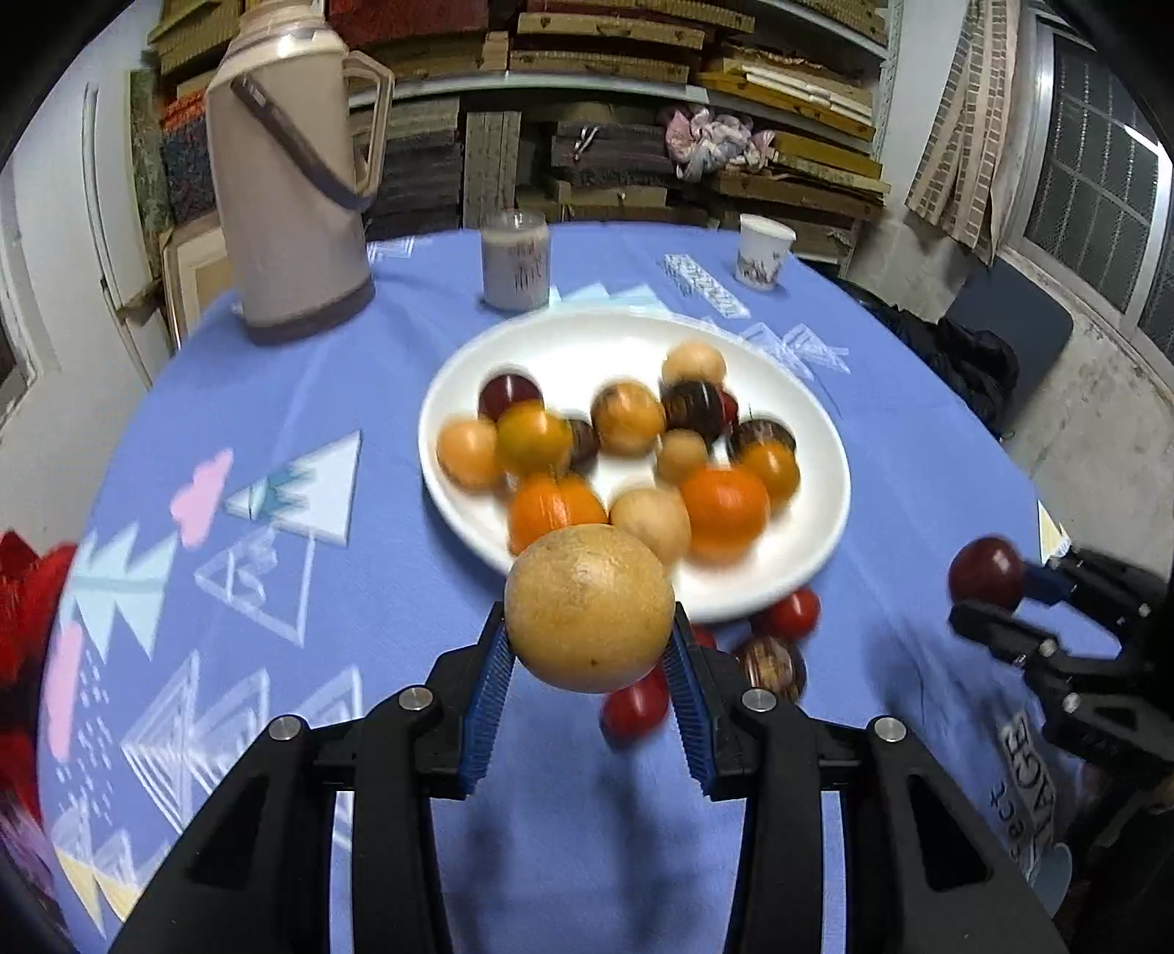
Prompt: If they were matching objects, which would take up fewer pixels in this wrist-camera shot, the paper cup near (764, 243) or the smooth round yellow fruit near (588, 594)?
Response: the paper cup

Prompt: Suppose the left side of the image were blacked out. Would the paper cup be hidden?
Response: no

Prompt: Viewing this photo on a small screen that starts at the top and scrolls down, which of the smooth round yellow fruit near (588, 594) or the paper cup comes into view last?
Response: the smooth round yellow fruit

